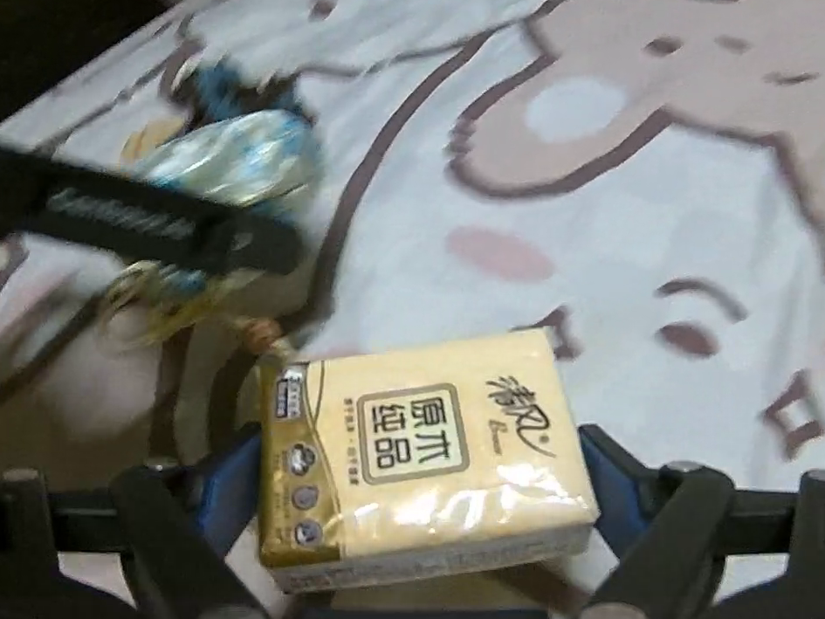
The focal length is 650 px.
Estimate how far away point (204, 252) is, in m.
0.152
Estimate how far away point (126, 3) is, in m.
1.051
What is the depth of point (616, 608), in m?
0.057
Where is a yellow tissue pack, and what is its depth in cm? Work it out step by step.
Position in the image: (440, 459)
Endpoints: (261, 477), (579, 443)
Size in the image = sqrt((579 - 261)^2 + (477 - 443)^2) = 320 px
True size ≈ 6.0 cm
Distance = focal length * true size / size in the image = 650 * 6.0 / 320 = 12.2 cm
